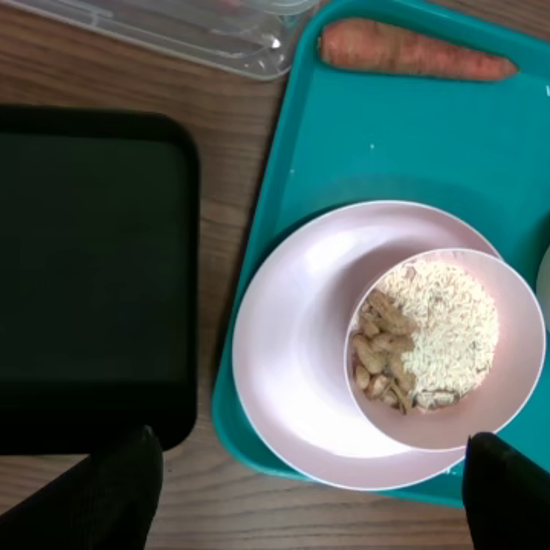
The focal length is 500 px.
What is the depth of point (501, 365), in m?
0.310
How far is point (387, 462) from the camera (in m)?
0.328
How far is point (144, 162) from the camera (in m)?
0.291
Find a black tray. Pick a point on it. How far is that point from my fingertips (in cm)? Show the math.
Where the fingertips would meet: at (309, 452), depth ≈ 9.5 cm
Black tray: at (12, 211), depth ≈ 28.7 cm
Forward = object depth - fingertip depth = 28.7 - 9.5 = 19.2 cm
Right of the fingertips ≈ -17.4 cm
Down from the fingertips ≈ -7.2 cm
Distance = √(forward² + right² + down²) = √(19.2² + (-17.4)² + (-7.2)²) = 26.9 cm
